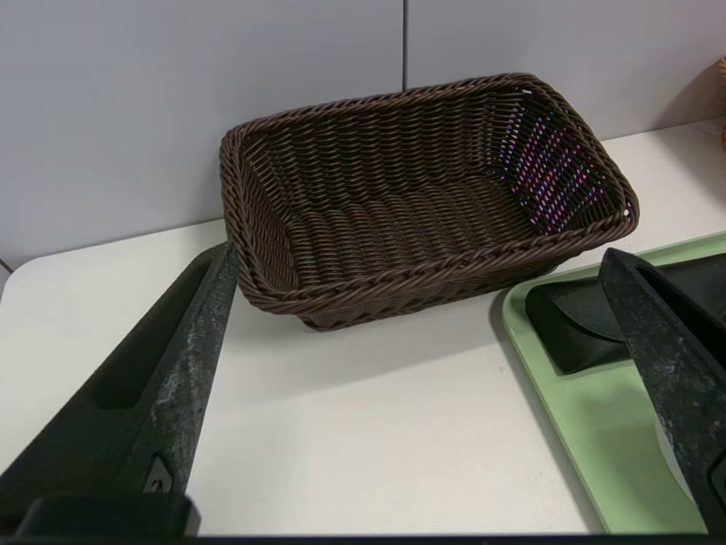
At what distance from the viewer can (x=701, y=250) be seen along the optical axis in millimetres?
439

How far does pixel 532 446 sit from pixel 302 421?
170mm

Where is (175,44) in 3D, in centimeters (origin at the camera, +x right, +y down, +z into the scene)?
(-13.8, -16.8, 36.4)

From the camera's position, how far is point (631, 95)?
0.504 meters

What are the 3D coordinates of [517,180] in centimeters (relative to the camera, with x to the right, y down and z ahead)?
(15.3, -9.1, 47.7)

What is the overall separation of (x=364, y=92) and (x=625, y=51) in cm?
25.9

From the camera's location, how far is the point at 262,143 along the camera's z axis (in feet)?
1.398

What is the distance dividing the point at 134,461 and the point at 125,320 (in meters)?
0.409

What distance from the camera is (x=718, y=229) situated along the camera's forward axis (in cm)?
45.5

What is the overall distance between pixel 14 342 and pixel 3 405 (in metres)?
0.060

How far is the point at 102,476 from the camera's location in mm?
65

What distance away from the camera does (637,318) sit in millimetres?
102

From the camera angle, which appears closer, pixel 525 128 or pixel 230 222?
pixel 230 222

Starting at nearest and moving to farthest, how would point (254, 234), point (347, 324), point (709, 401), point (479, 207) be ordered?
point (709, 401), point (254, 234), point (347, 324), point (479, 207)

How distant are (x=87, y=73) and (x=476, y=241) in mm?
342

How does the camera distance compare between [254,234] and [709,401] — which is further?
[254,234]

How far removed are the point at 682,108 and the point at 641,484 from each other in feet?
1.407

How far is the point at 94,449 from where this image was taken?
0.226 ft

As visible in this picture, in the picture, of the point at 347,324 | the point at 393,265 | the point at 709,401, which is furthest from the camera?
the point at 393,265

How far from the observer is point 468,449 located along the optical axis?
1.140 ft

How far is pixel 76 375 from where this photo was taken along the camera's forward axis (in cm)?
40.7

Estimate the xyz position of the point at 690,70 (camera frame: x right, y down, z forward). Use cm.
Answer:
(34.3, -21.1, 49.5)

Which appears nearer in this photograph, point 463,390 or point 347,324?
point 463,390
